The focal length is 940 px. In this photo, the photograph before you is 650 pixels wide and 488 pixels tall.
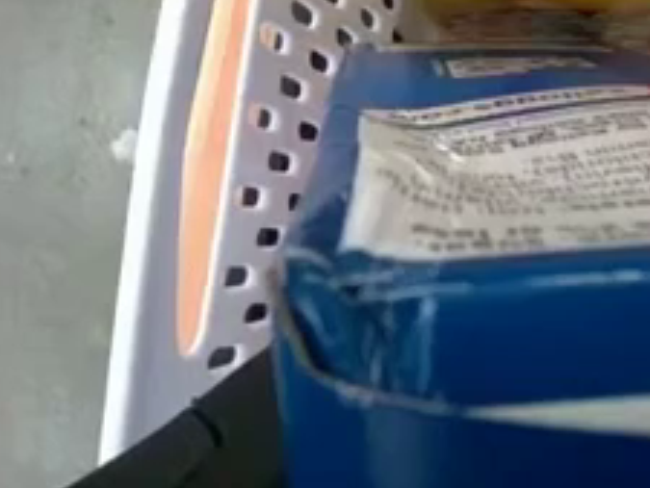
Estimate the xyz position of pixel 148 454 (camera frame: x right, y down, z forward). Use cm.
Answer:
(-1.2, 1.5, 7.1)

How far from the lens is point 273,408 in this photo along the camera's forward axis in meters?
0.077

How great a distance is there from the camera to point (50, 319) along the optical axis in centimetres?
113.0

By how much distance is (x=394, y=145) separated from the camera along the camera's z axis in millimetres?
88

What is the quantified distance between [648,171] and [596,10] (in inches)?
3.65

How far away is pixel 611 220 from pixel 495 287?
0.013 metres

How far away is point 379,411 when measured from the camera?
0.054m

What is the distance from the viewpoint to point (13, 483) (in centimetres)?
114.4

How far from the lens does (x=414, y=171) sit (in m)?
0.078

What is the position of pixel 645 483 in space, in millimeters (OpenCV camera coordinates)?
(18, 13, 52)

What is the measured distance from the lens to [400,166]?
8.0 centimetres

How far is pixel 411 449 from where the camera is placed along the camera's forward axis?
0.054m

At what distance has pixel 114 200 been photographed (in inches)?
43.51

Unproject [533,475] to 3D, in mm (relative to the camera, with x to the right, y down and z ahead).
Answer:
(12, 13, 53)
